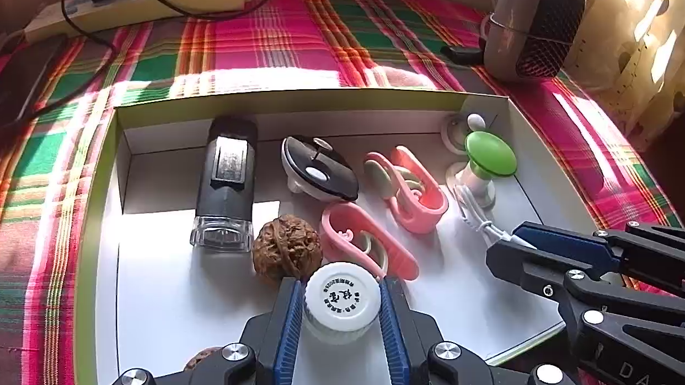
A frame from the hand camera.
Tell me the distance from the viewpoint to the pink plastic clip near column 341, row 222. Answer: 14.7 cm.
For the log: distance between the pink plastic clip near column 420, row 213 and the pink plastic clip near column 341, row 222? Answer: 3.9 cm.
